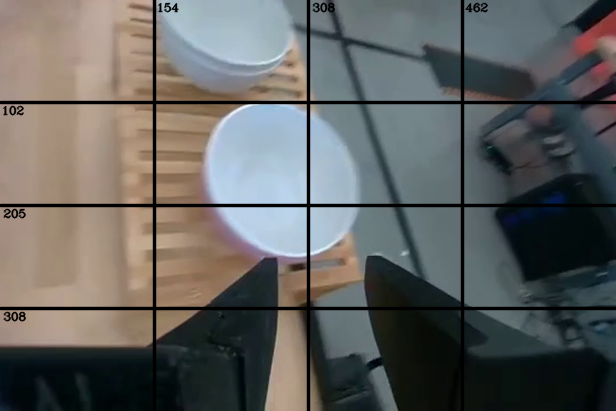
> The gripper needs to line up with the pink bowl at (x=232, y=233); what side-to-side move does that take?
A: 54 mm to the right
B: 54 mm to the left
B: 54 mm to the left
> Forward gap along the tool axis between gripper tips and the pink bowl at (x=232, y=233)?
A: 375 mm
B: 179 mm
B: 179 mm
